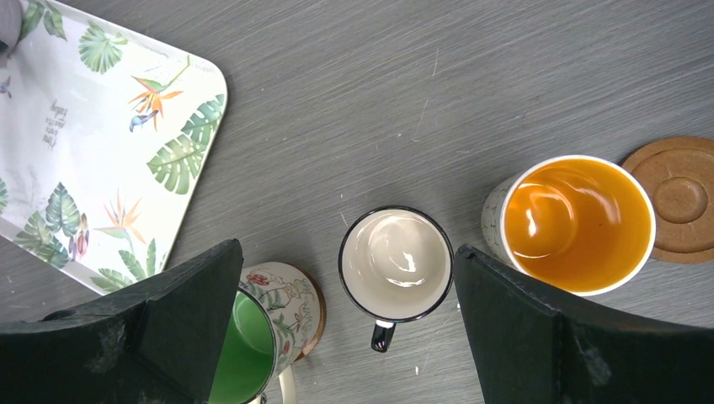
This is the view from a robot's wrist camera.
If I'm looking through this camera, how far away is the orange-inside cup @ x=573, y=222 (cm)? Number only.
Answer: 32.0
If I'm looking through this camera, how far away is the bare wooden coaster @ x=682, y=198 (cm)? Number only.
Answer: 31.2
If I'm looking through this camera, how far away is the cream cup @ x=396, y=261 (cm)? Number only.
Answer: 29.0
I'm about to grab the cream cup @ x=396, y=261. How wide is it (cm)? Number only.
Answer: 8.7
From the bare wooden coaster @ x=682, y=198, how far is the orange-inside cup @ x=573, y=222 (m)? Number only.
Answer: 0.093
